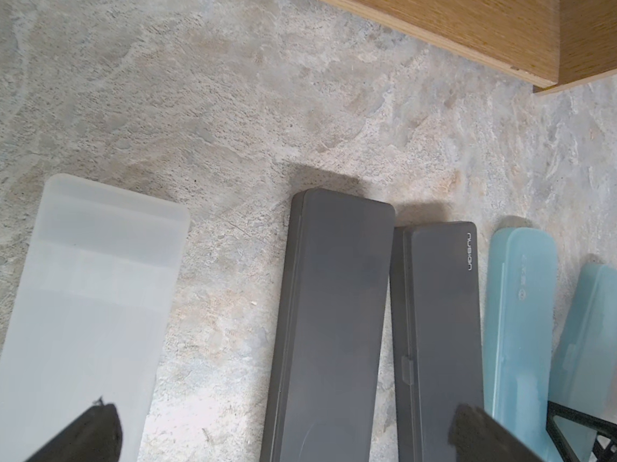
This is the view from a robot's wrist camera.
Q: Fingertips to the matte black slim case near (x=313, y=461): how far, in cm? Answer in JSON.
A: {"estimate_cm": 15.3}
